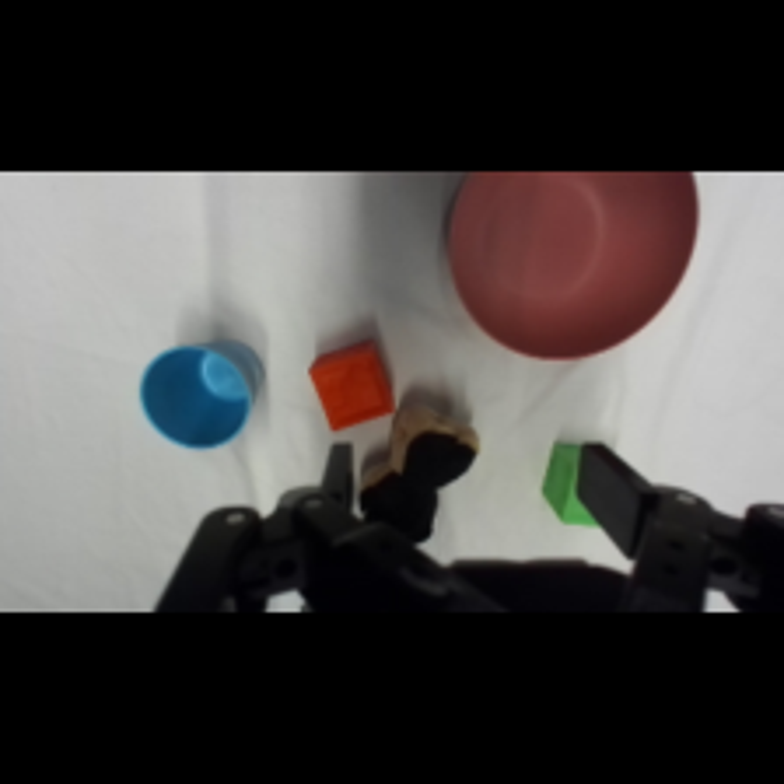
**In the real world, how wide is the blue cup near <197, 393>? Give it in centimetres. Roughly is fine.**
A gripper closing on the blue cup near <197, 393> needs an opening of about 9 centimetres.

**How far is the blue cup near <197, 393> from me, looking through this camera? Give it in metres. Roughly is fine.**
The blue cup near <197, 393> has a depth from the camera of 0.37 metres.

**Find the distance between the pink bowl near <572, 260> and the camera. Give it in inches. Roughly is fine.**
In camera coordinates, the pink bowl near <572, 260> has a depth of 14 inches.

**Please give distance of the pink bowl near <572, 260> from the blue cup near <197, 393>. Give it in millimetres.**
The vector from the pink bowl near <572, 260> to the blue cup near <197, 393> has a length of 343 millimetres.

